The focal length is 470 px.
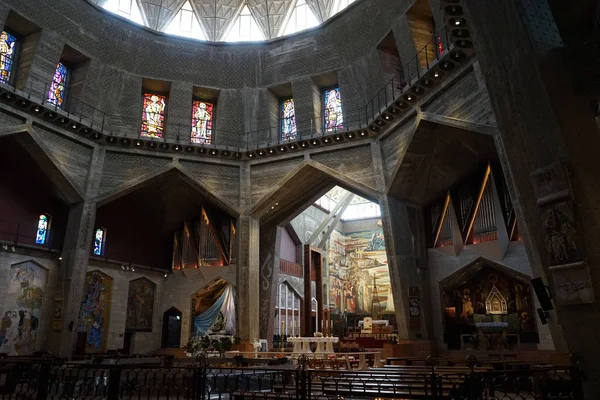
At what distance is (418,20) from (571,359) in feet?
42.6

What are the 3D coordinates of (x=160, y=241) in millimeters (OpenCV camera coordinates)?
(-6781, 2017, 22719)

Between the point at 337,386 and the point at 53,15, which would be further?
the point at 53,15

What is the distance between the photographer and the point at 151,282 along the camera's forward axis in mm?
21969

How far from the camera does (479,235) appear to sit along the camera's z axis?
1664cm

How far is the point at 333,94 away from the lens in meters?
20.4

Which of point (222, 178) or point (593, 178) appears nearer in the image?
point (593, 178)

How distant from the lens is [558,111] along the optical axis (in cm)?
639

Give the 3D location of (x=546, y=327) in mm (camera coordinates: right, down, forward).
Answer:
(7561, 3911, 14336)

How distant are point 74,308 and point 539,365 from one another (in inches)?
573

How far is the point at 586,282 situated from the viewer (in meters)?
6.20

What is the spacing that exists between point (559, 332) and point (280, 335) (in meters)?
15.4

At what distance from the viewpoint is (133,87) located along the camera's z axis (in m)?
19.3

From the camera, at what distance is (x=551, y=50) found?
6406 mm

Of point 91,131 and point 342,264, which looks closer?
point 91,131

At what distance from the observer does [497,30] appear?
270 inches

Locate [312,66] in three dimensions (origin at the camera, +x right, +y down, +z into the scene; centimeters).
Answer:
(53, -565, 1977)

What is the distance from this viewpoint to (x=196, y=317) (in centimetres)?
1966

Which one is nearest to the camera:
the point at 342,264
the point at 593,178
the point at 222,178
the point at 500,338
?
the point at 593,178

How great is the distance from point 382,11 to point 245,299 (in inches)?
478

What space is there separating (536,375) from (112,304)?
1708 cm

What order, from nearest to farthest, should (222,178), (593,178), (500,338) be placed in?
(593,178)
(500,338)
(222,178)

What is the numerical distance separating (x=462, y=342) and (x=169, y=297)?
13.3 metres
